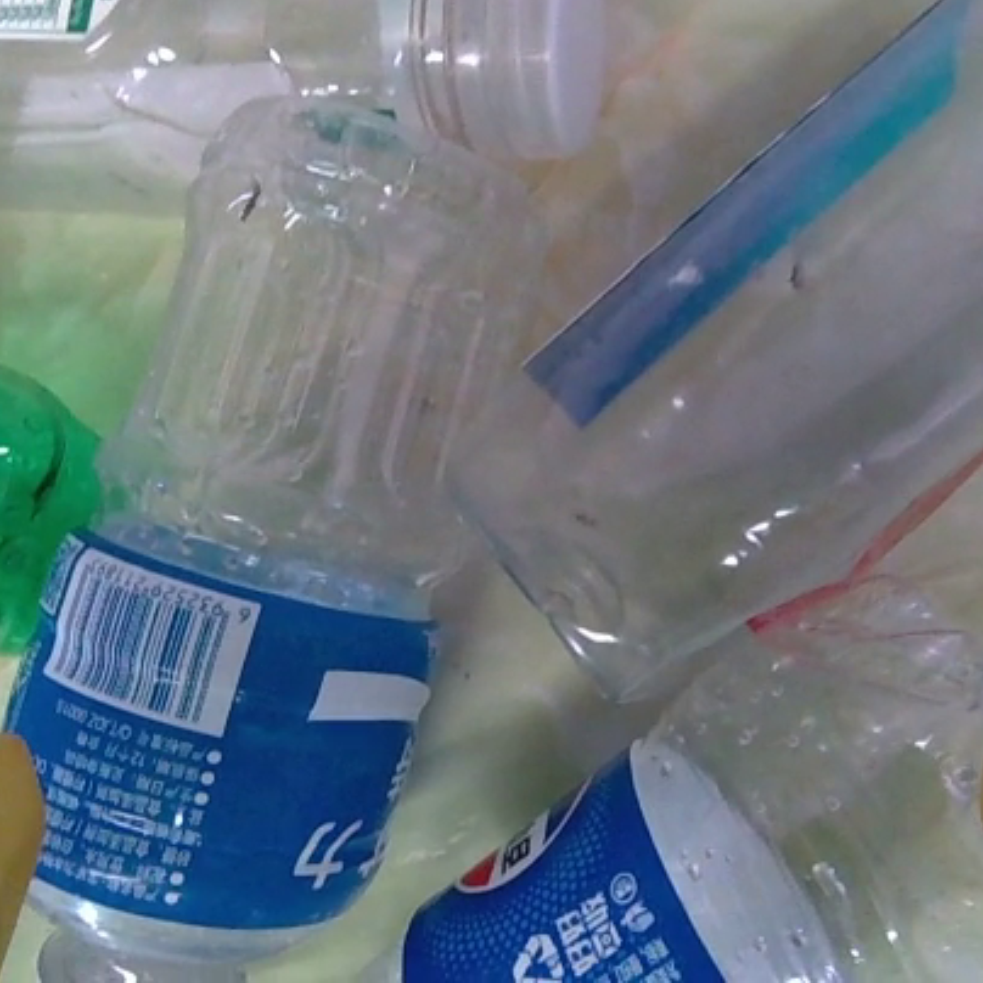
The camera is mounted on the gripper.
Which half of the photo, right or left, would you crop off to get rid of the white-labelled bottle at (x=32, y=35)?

left

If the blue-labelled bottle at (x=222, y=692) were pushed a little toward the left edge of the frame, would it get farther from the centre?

yes

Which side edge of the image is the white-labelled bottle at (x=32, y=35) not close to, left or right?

right

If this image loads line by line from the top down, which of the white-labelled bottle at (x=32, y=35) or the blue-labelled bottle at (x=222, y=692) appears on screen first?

the white-labelled bottle

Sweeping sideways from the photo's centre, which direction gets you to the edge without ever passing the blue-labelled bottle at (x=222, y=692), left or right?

right

